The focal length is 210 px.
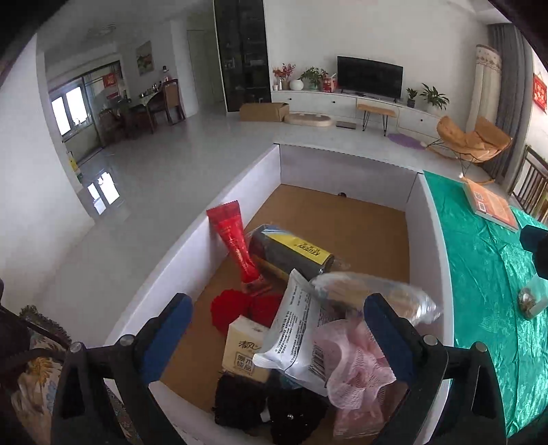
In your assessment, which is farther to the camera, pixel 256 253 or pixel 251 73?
pixel 251 73

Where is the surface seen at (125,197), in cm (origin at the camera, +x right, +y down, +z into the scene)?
(-146.7, -36.1, 163.1)

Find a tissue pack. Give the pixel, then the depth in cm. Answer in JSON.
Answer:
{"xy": [243, 346], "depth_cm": 19.3}

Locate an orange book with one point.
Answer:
(493, 205)

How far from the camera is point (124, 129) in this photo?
3.029 meters

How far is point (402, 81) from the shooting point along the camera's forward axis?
1.792m

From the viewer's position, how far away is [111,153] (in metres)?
2.750

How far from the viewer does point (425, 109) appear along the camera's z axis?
1.882m

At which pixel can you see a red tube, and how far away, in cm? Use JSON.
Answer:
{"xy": [235, 245], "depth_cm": 27.1}

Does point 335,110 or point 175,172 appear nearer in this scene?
point 175,172

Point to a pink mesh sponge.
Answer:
(356, 363)

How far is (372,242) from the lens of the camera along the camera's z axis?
333mm

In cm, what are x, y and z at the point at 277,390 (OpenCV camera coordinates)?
(0.0, 16.3, 17.8)

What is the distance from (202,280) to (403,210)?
39.8 centimetres

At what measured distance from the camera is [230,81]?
2562 millimetres

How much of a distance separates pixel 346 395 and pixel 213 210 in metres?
0.257

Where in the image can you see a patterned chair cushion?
[38,370]

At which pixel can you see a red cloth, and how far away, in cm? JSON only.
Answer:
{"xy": [229, 310], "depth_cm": 23.4}

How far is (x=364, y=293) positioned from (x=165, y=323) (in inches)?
6.08

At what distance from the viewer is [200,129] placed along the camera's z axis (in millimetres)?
2658

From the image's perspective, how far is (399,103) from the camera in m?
1.999

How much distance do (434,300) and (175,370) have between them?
0.324 metres

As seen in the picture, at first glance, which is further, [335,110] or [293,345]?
[335,110]
